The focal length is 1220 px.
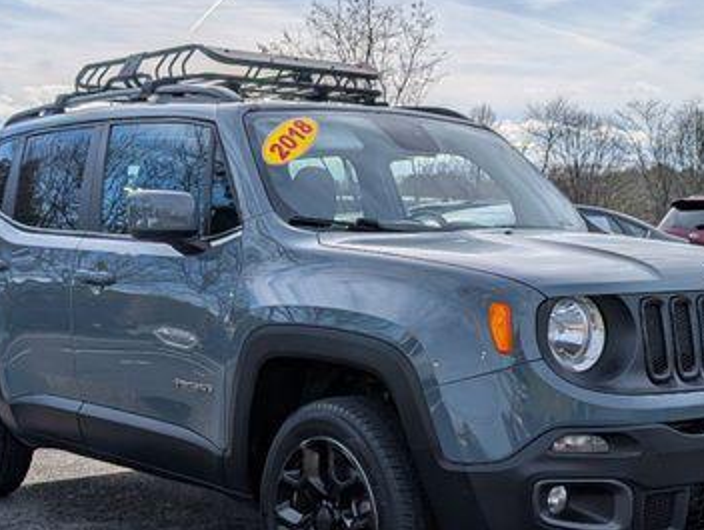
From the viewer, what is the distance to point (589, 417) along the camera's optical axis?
3421 millimetres

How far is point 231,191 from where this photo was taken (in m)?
4.55

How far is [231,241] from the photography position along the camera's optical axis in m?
4.43

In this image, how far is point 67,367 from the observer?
516 centimetres

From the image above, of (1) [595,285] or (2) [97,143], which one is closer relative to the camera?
(1) [595,285]

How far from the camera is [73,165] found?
5.47 metres

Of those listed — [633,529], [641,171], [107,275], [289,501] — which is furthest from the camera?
[641,171]

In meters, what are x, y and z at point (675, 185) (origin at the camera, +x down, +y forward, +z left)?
(-3.40, 51.75, -13.74)

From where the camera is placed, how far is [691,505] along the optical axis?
359 cm

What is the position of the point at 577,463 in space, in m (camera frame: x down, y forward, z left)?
(0.56, 3.43, -0.64)

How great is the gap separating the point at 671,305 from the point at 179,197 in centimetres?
177

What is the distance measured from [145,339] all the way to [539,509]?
1.87 meters

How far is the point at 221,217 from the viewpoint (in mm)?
4558

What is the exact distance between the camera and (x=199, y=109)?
484 centimetres

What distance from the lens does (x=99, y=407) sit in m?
4.97

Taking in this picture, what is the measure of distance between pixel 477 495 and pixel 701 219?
1220cm

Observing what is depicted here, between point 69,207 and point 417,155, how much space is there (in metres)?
1.61

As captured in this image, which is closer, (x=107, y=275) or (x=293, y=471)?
(x=293, y=471)

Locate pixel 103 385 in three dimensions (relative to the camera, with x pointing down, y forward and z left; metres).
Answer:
(0.49, 4.94, 1.01)

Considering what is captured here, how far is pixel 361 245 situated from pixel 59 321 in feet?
5.72

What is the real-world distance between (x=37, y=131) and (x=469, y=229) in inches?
93.1

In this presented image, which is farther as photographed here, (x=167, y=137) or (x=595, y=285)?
(x=167, y=137)

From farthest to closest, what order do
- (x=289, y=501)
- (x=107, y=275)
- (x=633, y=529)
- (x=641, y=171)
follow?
(x=641, y=171)
(x=107, y=275)
(x=289, y=501)
(x=633, y=529)
